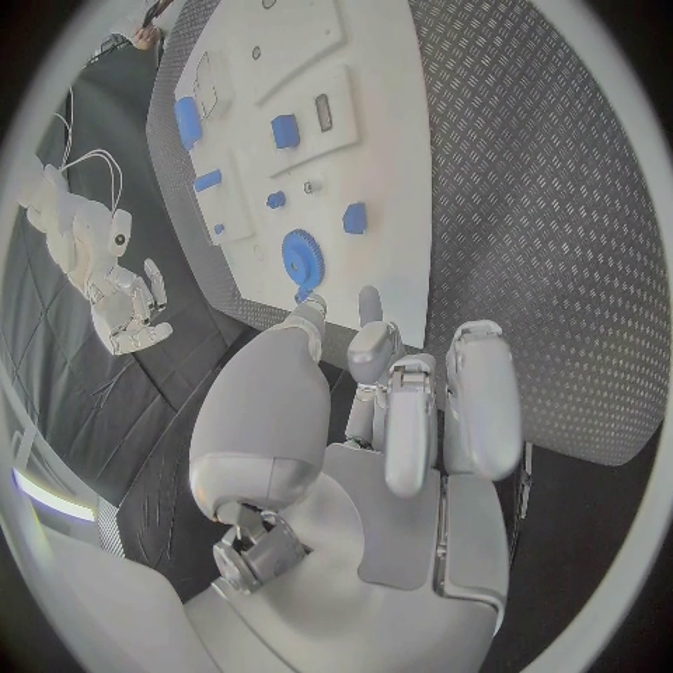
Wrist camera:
Depth of point (292, 161) from the viewer?
1. 28.0 centimetres
2. 14.7 centimetres
3. 101.1 centimetres
4. 53.2 centimetres
Answer: 2
If you stretched a string from point (292, 161) straight to the blue gear seen at (302, 258), how long would it be?
1. 8.3 centimetres
2. 12.7 centimetres
3. 5.5 centimetres
4. 19.2 centimetres
Answer: 1
I want the one farther from the camera, point (478, 201) or the blue gear seen at (302, 258).
1. point (478, 201)
2. the blue gear seen at (302, 258)
Answer: 2
Point (206, 278) is how far from the camera?
1. 48.7 centimetres
2. 23.8 centimetres
Answer: 1
Kindly provide the distance between point (175, 376) and point (206, 278).
1. 43.2 centimetres
2. 78.0 centimetres
Answer: 2
how far away is point (425, 292) from the camera in this shot
1. 33.7 centimetres
2. 68.1 centimetres
3. 16.7 centimetres
Answer: 3
How far away does point (175, 376) sit from the point where this was shot?
1. 145.8 centimetres
2. 89.5 centimetres
Answer: 2
Point (355, 276) — depth?
1. 20.2 centimetres
2. 32.5 centimetres
Answer: 1
